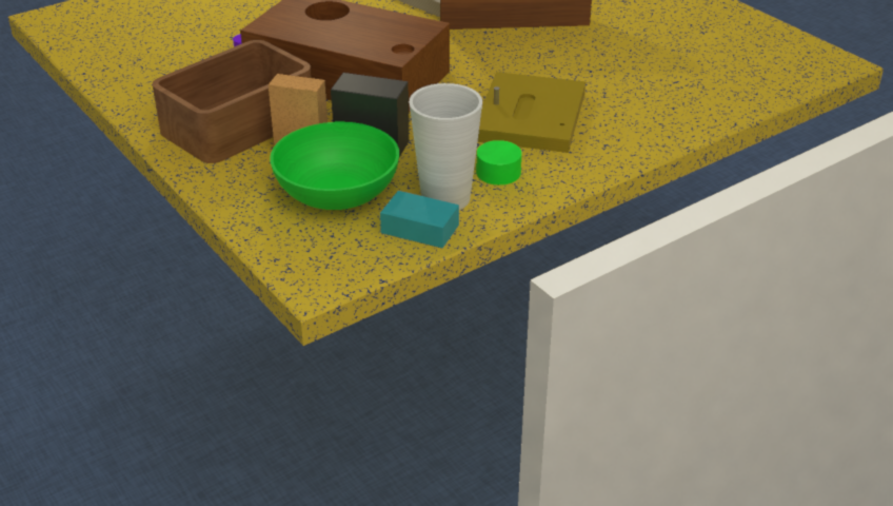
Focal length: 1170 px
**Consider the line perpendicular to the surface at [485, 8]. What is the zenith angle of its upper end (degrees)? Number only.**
90

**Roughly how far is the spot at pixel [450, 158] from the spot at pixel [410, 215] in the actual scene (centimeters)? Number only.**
6.5

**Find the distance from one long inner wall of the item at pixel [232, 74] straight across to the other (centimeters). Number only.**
8.7

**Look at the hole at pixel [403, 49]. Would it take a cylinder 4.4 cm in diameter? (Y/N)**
N

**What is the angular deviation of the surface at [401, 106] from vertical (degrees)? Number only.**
0

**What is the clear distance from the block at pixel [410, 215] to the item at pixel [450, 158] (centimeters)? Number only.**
1.3

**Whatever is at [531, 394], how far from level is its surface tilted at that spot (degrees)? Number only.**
90

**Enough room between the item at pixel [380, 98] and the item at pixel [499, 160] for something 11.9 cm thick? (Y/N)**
N

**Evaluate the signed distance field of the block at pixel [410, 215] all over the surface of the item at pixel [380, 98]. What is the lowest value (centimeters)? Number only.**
9.4

